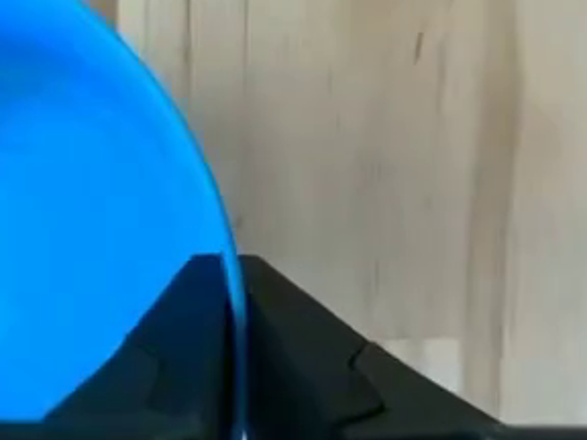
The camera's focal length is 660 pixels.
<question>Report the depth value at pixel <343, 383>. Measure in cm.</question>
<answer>6.8</answer>
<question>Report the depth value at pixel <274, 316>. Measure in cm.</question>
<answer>8.4</answer>
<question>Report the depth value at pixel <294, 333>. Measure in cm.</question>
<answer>8.0</answer>
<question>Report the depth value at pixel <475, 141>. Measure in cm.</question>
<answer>16.8</answer>
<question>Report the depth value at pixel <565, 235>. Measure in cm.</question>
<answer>17.5</answer>
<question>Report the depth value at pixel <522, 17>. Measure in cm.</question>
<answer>16.5</answer>
